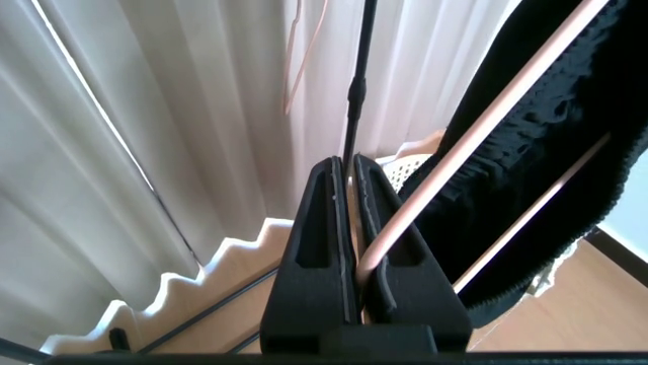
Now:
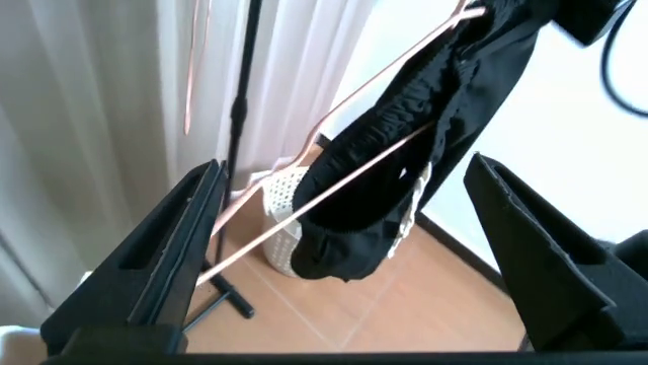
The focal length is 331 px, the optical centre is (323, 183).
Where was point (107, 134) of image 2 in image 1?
[241, 120]
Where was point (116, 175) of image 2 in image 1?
[249, 158]
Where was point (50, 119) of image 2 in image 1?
[196, 107]
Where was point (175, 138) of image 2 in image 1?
[300, 123]
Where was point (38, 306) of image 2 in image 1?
[192, 263]
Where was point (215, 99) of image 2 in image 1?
[338, 84]
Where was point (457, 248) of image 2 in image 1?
[636, 267]
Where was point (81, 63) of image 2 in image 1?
[218, 55]
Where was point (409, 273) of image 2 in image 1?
[558, 287]
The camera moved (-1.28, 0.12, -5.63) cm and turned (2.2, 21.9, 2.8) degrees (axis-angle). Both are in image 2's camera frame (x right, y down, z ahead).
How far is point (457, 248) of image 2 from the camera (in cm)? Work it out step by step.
Match in image 1: (636, 267)
Lens distortion: small
With the camera's turn undone = (636, 267) rotated by (-2.2, -21.9, -2.8) degrees = (458, 251)
Disparity in y = 251 - 248 = 3 px, too small to triangulate
Estimated depth ~ 177.1 cm
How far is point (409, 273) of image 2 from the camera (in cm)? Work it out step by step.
Match in image 1: (558, 287)
Lens distortion: small
With the camera's turn undone = (558, 287) rotated by (-2.2, -21.9, -2.8) degrees = (408, 276)
Disparity in y = 276 - 273 = 3 px, too small to triangulate
Estimated depth ~ 161.2 cm
